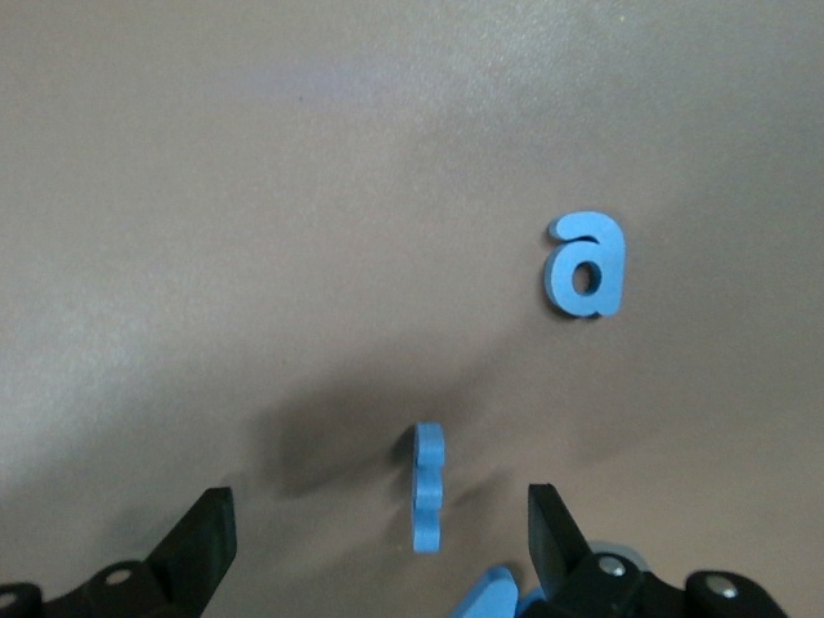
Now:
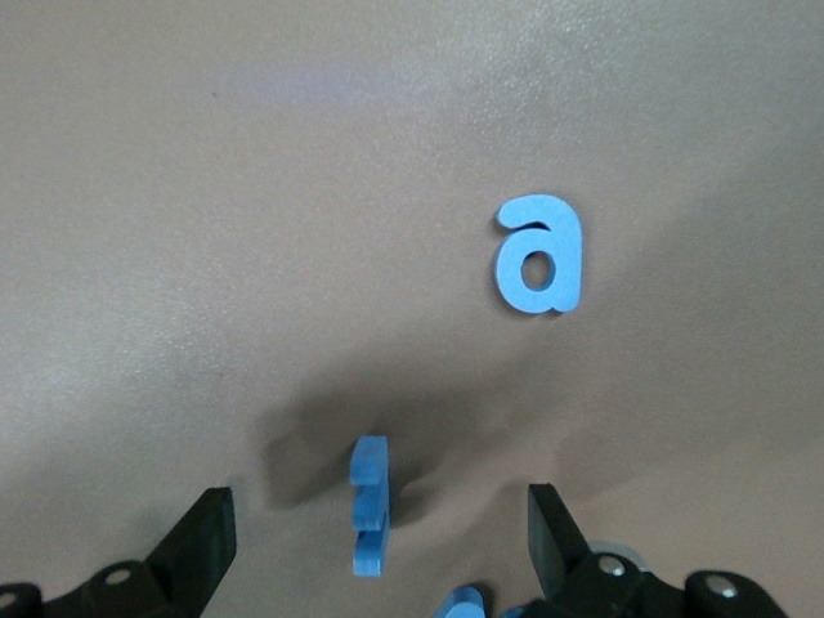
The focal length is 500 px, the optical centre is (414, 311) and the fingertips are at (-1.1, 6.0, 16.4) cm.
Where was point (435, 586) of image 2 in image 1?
[470, 566]
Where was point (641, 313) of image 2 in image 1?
[669, 319]
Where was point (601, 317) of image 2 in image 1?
[636, 321]
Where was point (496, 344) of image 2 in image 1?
[541, 343]
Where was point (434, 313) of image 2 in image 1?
[482, 313]
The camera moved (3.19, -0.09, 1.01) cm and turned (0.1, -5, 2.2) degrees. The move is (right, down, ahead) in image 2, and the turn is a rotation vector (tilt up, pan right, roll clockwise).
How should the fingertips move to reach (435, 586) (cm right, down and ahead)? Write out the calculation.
Match in image 1: (470, 566)
Lens distortion: small
With the camera's turn undone = (470, 566) rotated by (-0.1, 5, -2.2) degrees = (525, 568)
Disparity in x = 525 − 435 = 90 px
Pixels from centre = 525 − 414 = 111 px
Depth = (focal length × move right − pixels from centre × move ahead) / disparity = (500 × 3.19 − 111 × 1.01) / 90 = (1595 − 112.11) / 90 = 1482.89 / 90 = 16.5 cm
Right of the camera = (x − centre x) × depth / focal length = (435 − 414) × 16.5 / 500 = 0.7 cm
Down from the camera = (y − centre y) × depth / focal length = (586 − 311) × 16.5 / 500 = 9.1 cm
From the fingertips = (right, down, depth) − fingertips = (0.7, 9.1, 16.5) − (-1.1, 6.0, 16.4) = (1.8, 3.1, 0.1) cm
Would closing now pinch that exact spot? no
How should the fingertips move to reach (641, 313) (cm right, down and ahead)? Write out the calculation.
Match in image 1: (669, 319)
Lens distortion: small
With the camera's turn undone = (669, 319) rotated by (-0.1, 5, -2.2) degrees = (727, 309)
Disparity in x = 727 − 641 = 86 px
Pixels from centre = 727 − 414 = 313 px
Depth = (focal length × move right − pixels from centre × move ahead) / disparity = (500 × 3.19 − 313 × 1.01) / 86 = (1595 − 316.13) / 86 = 1278.87 / 86 = 14.9 cm
Right of the camera = (x − centre x) × depth / focal length = (641 − 414) × 14.9 / 500 = 6.8 cm
Down from the camera = (y − centre y) × depth / focal length = (313 − 311) × 14.9 / 500 = 0.1 cm
From the fingertips = (right, down, depth) − fingertips = (6.8, 0.1, 14.9) − (-1.1, 6.0, 16.4) = (7.9, -5.9, -1.5) cm
Would closing now pinch that exact spot? no
